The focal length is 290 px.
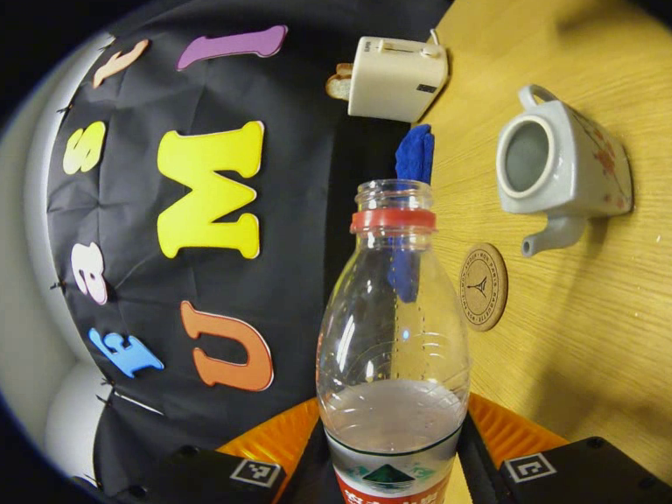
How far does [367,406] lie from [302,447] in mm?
35

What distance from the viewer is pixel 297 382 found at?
2.054 feet

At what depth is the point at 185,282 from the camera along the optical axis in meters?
0.637

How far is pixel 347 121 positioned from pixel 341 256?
0.327 metres

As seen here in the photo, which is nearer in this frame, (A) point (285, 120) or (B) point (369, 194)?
(B) point (369, 194)

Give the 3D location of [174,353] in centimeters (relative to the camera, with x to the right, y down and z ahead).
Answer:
(-51.2, 32.2, 68.7)

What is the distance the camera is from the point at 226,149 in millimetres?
553

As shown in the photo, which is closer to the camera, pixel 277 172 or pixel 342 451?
pixel 342 451

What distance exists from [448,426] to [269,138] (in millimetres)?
613

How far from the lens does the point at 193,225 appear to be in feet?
1.950

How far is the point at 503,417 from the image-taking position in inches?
3.19

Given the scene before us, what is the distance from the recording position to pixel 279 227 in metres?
0.575

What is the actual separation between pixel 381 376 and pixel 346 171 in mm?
518

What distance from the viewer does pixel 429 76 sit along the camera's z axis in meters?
0.313

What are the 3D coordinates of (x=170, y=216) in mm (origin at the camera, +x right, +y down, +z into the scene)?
(-418, -108, 596)

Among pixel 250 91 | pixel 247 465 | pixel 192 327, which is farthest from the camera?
pixel 192 327

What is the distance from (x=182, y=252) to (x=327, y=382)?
25.61 inches

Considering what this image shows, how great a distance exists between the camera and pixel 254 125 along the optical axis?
0.536 metres

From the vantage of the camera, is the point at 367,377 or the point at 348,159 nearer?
the point at 367,377

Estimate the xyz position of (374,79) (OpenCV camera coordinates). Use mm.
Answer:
(38, -300, 343)

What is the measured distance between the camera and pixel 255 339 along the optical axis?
2.060 feet

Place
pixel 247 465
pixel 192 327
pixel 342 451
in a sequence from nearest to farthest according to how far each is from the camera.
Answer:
pixel 247 465, pixel 342 451, pixel 192 327
